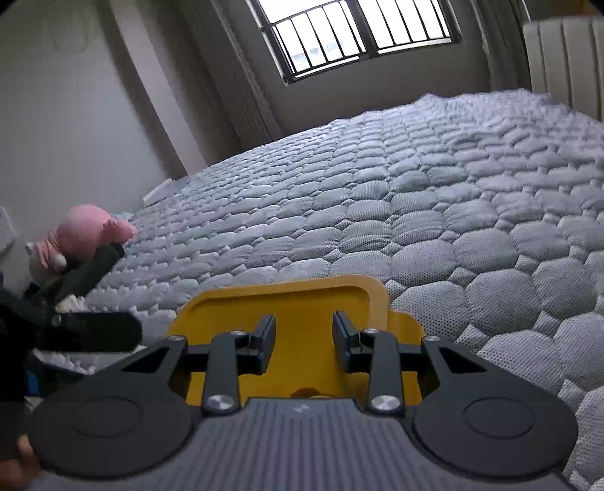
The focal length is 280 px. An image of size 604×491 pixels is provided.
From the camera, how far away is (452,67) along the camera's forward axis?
1.337 metres

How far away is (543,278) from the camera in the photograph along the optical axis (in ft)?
0.605

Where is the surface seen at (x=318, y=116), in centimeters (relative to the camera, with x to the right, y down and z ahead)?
(11.6, -99.0, 182.9)

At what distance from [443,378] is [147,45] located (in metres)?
2.052

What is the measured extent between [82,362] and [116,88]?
153.4cm

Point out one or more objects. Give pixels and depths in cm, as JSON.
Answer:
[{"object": "pink plush toy", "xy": [87, 233], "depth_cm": 75.6}, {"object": "pale grey mattress", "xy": [415, 211], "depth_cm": 35.2}]

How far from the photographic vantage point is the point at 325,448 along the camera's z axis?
0.142ft

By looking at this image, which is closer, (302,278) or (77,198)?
(302,278)

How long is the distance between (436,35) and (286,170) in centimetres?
167.6

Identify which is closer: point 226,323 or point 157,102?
point 226,323

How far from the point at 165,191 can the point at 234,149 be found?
86.2 centimetres

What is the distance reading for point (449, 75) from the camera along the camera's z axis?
1.380 meters

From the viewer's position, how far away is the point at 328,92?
171.5 centimetres

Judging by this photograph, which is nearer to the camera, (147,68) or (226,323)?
(226,323)

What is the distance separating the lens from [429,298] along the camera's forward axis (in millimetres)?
230

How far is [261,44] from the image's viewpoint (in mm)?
1592

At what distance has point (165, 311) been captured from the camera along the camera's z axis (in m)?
0.378

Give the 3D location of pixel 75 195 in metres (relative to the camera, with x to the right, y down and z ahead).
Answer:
(-1.046, -0.274, 0.964)
